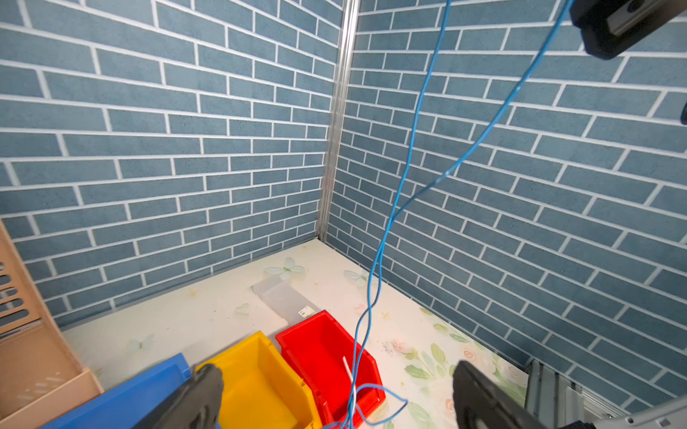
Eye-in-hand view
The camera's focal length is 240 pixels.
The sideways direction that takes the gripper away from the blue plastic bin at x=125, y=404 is right.
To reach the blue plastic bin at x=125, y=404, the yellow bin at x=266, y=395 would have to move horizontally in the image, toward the left.
